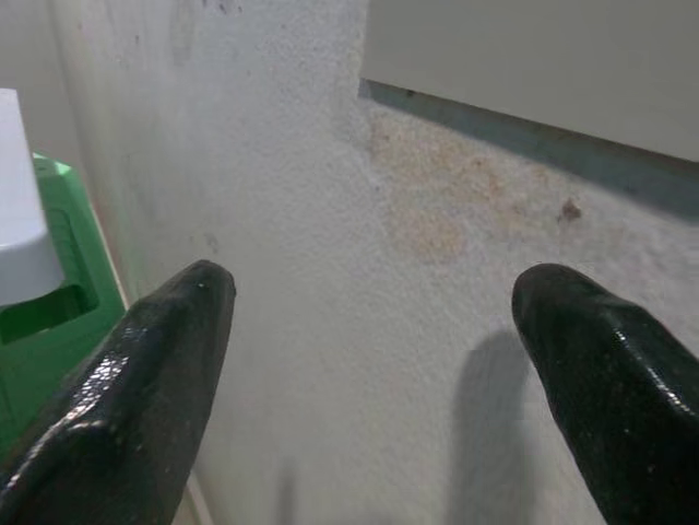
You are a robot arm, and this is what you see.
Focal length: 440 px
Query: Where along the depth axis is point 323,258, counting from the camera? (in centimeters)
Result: 21.2 cm
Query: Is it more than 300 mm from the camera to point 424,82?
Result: no
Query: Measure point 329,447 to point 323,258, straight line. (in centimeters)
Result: 11.8 cm
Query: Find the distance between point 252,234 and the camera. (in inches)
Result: 11.4 in
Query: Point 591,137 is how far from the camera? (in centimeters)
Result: 9.8 cm
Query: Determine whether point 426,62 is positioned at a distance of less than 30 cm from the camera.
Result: yes
